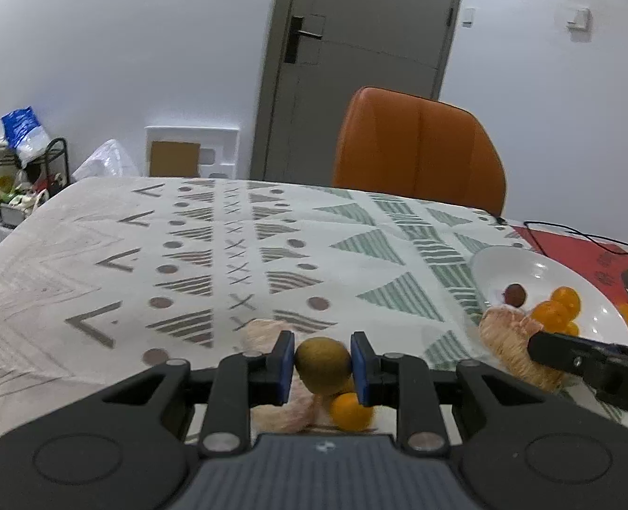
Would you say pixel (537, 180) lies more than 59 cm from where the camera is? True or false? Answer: true
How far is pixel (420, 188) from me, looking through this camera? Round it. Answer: 81 cm
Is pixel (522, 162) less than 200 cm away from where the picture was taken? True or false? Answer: true
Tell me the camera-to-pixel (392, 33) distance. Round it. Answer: 139 cm
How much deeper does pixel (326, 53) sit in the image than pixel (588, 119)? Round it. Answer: 67 cm
